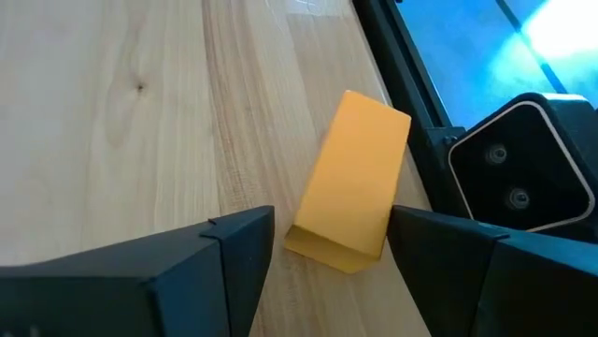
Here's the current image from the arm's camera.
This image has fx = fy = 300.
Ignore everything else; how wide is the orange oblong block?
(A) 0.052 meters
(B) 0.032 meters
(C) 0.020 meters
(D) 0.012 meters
B
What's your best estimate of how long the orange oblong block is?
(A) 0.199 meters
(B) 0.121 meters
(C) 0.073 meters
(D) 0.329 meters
C
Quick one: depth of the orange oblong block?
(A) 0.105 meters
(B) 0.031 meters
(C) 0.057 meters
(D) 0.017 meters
A
